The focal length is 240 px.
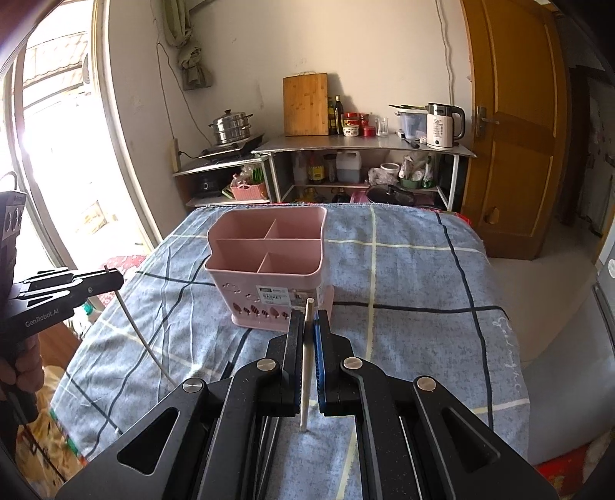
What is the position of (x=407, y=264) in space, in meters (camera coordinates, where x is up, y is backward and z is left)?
(-0.011, -0.385, -0.177)

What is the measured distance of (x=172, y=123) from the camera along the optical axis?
1.24 meters

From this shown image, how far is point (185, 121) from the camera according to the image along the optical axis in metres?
1.34

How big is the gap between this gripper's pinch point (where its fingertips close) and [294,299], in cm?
14.5

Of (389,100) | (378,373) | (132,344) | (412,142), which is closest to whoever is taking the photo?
(378,373)

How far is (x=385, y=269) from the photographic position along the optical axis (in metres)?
0.38

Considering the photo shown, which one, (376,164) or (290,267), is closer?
(290,267)

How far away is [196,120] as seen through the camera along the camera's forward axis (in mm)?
1445

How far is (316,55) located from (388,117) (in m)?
0.64

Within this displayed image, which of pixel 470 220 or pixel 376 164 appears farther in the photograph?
pixel 376 164

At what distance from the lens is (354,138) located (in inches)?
48.86

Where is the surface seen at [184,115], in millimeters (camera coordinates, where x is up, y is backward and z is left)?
(1034, -1321, 877)

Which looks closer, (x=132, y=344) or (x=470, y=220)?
(x=132, y=344)

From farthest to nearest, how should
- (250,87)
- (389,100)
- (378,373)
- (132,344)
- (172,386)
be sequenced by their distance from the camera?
(250,87) → (389,100) → (132,344) → (172,386) → (378,373)

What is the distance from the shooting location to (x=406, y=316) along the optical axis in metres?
0.30

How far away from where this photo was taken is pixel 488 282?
0.31 metres

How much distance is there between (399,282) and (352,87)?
142.9 centimetres

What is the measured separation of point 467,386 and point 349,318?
0.621ft

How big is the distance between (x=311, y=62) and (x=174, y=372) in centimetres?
170.5

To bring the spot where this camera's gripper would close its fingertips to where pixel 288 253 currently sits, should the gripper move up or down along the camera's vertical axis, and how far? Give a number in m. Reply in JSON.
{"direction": "up", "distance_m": 0.042}

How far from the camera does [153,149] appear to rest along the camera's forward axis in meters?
1.17

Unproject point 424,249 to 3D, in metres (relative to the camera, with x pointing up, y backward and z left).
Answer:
(0.017, -0.411, -0.227)

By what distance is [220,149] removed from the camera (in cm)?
127.5

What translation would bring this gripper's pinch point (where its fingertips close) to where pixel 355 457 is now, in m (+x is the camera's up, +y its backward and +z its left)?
(-0.165, -0.043, -0.049)

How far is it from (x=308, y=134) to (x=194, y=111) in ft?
2.98

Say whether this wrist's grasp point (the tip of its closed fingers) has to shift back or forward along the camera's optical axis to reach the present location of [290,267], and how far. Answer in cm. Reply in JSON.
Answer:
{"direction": "forward", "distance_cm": 16.7}

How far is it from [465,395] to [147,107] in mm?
1816
